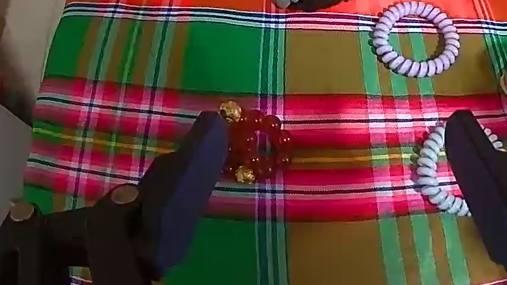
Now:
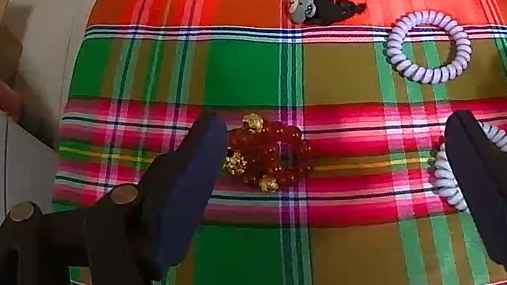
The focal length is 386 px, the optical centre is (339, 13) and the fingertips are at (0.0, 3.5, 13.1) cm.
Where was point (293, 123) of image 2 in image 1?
[273, 112]
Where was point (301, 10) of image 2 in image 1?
out of view
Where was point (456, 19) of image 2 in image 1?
[445, 12]
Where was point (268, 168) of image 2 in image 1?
[245, 158]
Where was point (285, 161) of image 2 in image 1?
[263, 152]
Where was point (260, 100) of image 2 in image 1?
[240, 86]
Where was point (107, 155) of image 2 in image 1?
[80, 138]
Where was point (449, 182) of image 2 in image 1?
[431, 180]
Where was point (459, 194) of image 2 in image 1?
[443, 194]
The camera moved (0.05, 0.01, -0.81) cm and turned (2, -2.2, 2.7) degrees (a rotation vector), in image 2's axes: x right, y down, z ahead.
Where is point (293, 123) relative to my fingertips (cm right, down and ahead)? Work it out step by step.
Match in image 1: (273, 112)
Lens distortion: small
With the camera's turn undone = (273, 112) rotated by (-2, 2.2, -2.7) degrees = (293, 129)
Disparity in y = 129 - 123 = 6 px, too small to triangulate
Estimated depth ~ 19.9 cm
Right of the camera ~ -2.4 cm
Down from the camera ~ 5.9 cm
Offset = (right, down, depth) - fingertips = (-2.4, 5.9, 19.9) - (0.0, 3.5, 13.1) = (-2.4, 2.4, 6.8) cm
If I closed now, would that point be between the fingertips? no
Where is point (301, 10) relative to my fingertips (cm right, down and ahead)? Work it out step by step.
Match in image 1: out of view, so can't triangulate
Estimated depth ~ 23.3 cm
Right of the camera = (x - centre x) * depth / focal length = (301 - 339) * 23.3 / 386 = -2.3 cm
Down from the camera = (y - centre y) * depth / focal length = (10 - 13) * 23.3 / 386 = -0.2 cm
Offset = (right, down, depth) - fingertips = (-2.3, -0.2, 23.3) - (0.0, 3.5, 13.1) = (-2.3, -3.7, 10.2) cm
If I closed now, would that point be between the fingertips? no
